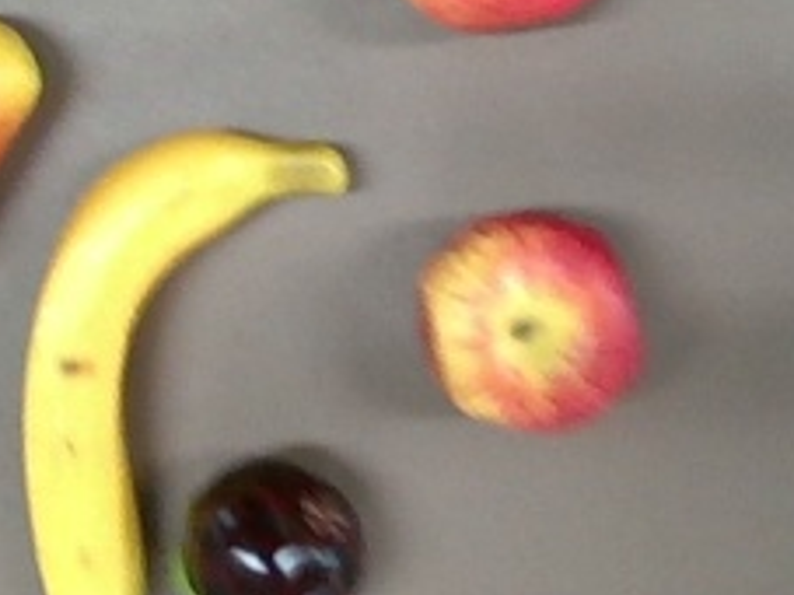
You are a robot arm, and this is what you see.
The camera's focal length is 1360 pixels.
Turn the image a quarter turn anticlockwise: which of the red apple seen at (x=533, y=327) or the banana is then nearer the right-hand edge?
Answer:
The red apple
For a loop over y counting up from 0 in top-left-origin pixel coordinates, which is reached first, the banana or the red apple?
Answer:
The banana
Which side of the photo is the red apple on, left or right?
Answer:
Right
In the camera image, is it false that the red apple isn't on the banana's left?
Answer:
No
